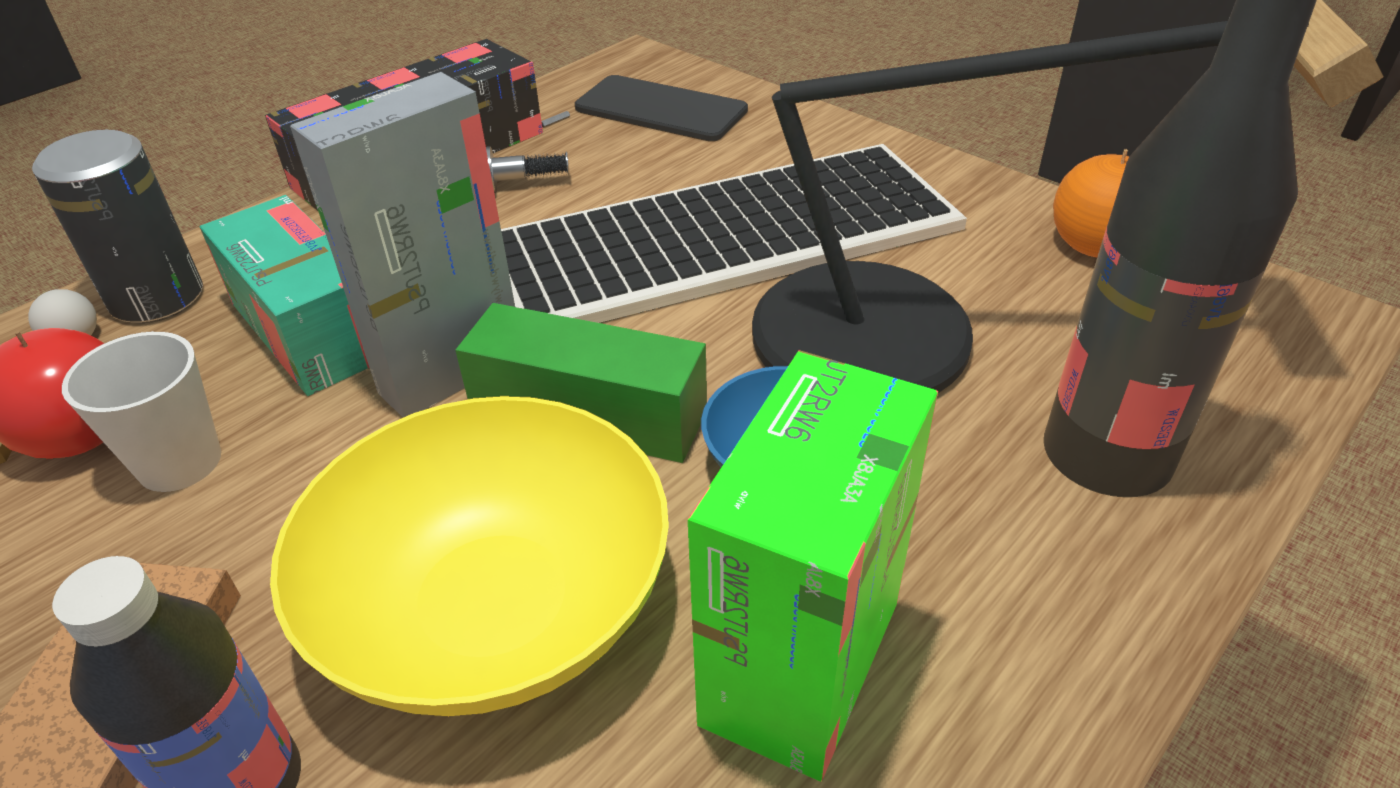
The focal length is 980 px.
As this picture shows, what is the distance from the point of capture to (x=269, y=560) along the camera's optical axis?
1.779 feet

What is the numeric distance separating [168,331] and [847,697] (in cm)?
54.7

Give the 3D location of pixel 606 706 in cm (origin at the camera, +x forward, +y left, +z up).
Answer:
(47.2, 4.5, -15.1)

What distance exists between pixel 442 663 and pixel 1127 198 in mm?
405

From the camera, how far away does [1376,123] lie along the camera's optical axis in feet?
7.018

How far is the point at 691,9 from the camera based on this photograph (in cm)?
270.5

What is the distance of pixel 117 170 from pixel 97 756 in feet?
1.254

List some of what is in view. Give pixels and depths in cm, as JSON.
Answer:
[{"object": "bowl", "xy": [470, 555], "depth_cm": 53.7}, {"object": "box", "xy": [288, 290], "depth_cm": 61.4}]

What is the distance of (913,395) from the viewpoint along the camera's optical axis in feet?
1.338

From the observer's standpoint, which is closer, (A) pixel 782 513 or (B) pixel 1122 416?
(A) pixel 782 513

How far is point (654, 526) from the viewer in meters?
0.500

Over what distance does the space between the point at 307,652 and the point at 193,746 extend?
0.201 feet

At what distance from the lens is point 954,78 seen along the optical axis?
1.765 feet

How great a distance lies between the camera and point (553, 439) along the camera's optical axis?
0.556 meters

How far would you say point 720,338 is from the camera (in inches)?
26.69

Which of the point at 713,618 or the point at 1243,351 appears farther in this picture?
the point at 1243,351

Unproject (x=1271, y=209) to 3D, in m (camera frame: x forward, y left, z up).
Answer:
(0.438, -0.257, 0.083)

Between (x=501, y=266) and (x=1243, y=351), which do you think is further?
(x=1243, y=351)
